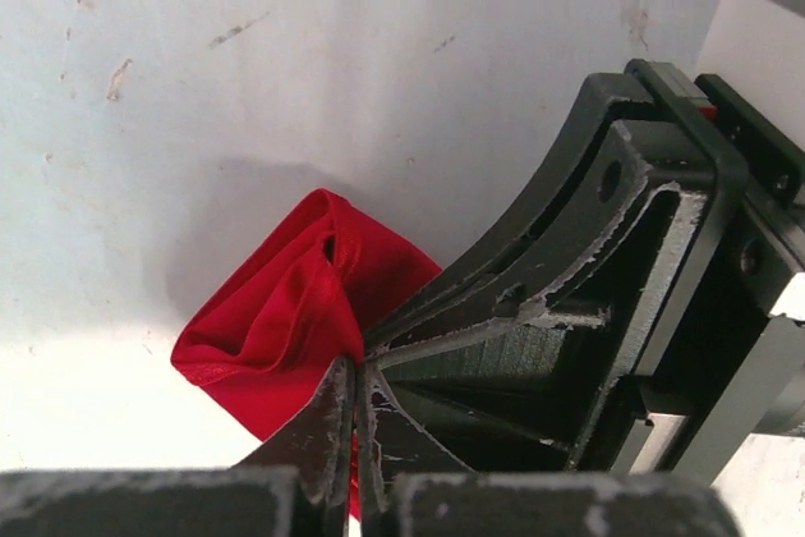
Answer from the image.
[INFO] the napkin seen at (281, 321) forward separation from fingertips along the approach axis: 11 millimetres
[INFO] the napkin side relative to gripper (left/right): left
